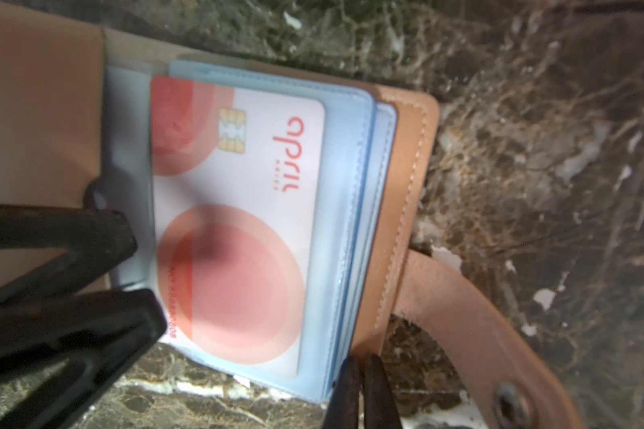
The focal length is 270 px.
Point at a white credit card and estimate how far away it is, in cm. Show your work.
Pixel: (236, 140)
Edges: (210, 354), (239, 87)
Size in pixels = √((239 - 210)² + (354 - 87)²) = 269 px
Physical size ≈ 8.1 cm
Depth = focal length × physical size / size in pixels = 270 × 8.1 / 269 = 8.1 cm
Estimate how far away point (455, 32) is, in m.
0.07
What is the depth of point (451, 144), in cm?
7.7
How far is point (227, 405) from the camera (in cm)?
11.6
